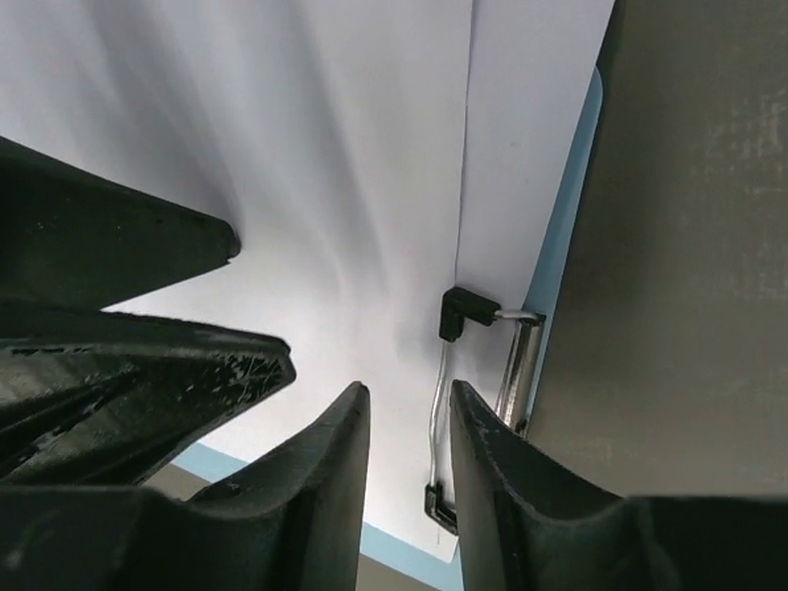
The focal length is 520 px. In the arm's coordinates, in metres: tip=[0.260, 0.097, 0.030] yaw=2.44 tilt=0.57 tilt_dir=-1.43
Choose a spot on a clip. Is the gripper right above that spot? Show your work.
Clip: at (513, 365)
Going straight down, the gripper lands at: (438, 356)
Offset right in the image ≈ 0.025 m
Offset up in the image ≈ 0.005 m
Image right, in the arm's axes = (cos(yaw), sin(yaw)) = (cos(2.44), sin(2.44)) = (-0.764, 0.645)
Image up, in the arm's axes = (-sin(yaw), cos(yaw)) = (-0.645, -0.764)
Move = offset right × image right + offset up × image up = 0.025 × (-0.764, 0.645) + 0.005 × (-0.645, -0.764) = (-0.022, 0.012) m
New position = tip + move = (0.260, 0.097) + (-0.022, 0.012) = (0.238, 0.109) m
Length of the move = √((-0.022)² + 0.012²) = 0.025 m
Lined up (within 0.02 m)? 0.025 ≥ 0.02, so no
